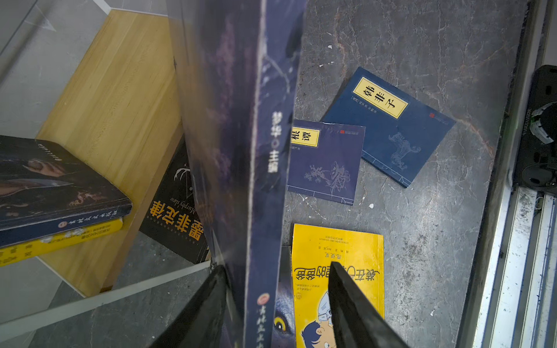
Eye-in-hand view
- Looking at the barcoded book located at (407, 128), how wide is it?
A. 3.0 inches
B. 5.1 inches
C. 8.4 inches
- B
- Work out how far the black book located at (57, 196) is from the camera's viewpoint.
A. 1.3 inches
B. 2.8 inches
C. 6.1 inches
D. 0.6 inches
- C
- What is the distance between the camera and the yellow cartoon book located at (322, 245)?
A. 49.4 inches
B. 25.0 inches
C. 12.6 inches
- C
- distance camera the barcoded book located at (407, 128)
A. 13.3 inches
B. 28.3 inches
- A
